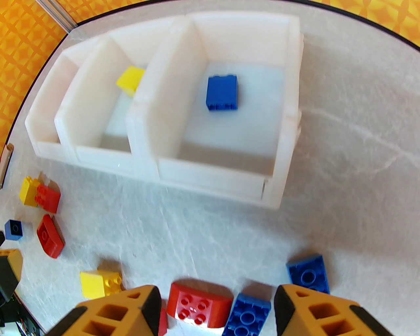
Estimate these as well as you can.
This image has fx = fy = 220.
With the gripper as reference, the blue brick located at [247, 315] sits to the right.
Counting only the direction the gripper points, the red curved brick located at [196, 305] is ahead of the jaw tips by 4.5 cm.
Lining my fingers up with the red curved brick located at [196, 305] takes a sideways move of 1.6 cm left.
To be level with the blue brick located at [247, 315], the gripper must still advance 3.5 cm.
